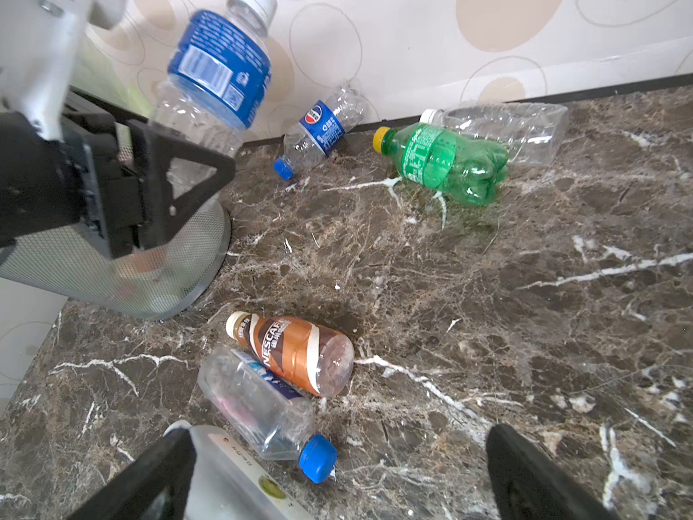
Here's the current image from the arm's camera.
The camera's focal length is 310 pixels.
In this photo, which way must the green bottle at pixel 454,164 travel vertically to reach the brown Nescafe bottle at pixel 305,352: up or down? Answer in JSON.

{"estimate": "down"}

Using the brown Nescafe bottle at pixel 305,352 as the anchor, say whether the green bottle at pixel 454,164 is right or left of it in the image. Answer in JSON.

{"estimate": "right"}

